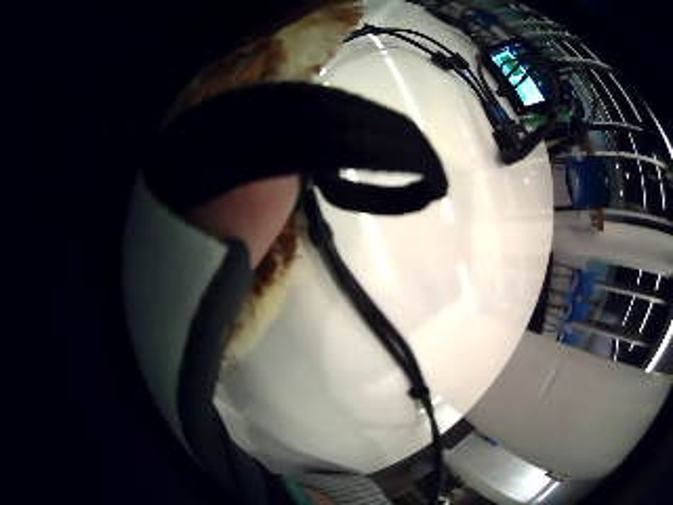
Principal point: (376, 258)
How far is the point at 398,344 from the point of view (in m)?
0.089
